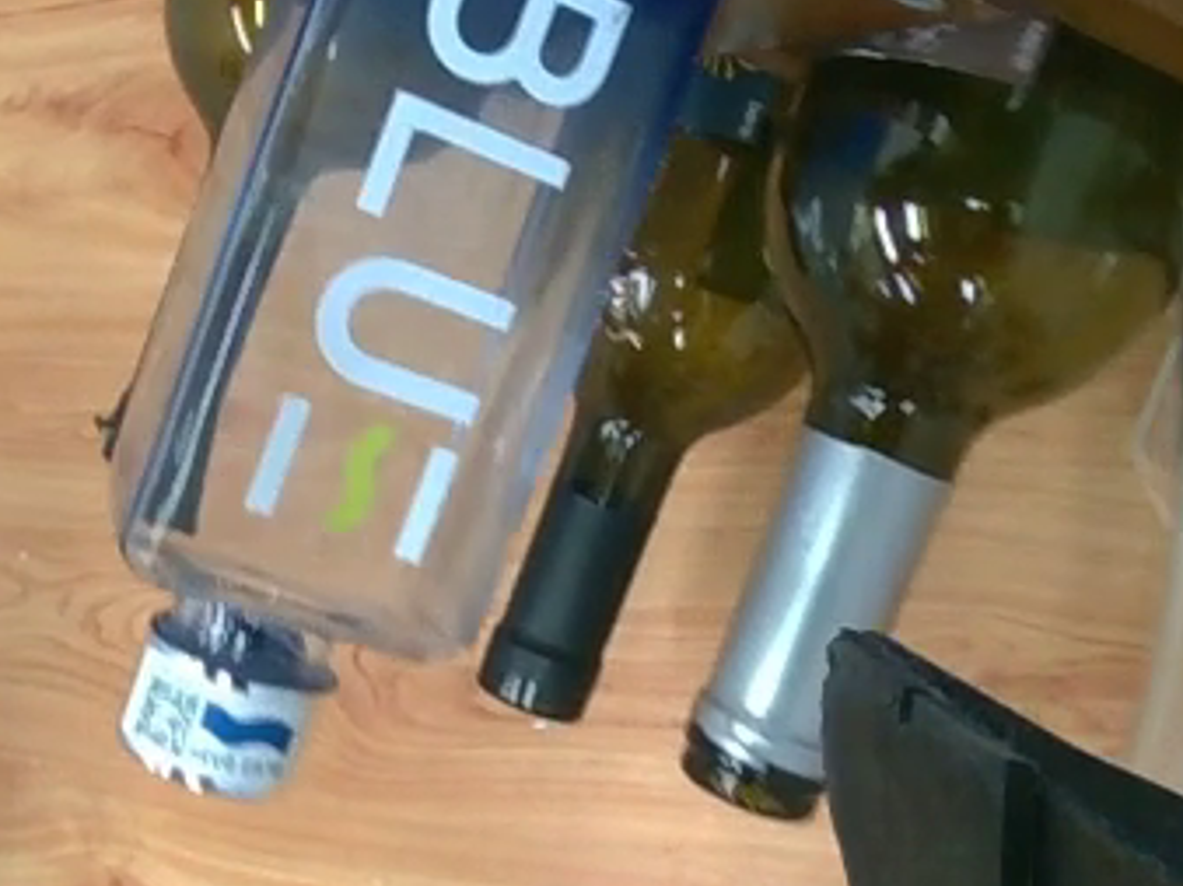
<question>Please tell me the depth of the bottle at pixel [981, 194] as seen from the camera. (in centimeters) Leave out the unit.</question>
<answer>24.9</answer>
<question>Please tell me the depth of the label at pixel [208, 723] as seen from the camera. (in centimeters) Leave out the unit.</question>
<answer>24.8</answer>
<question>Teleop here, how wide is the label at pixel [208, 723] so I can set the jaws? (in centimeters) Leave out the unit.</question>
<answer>2.0</answer>
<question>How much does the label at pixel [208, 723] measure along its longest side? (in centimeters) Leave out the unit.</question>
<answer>2.9</answer>
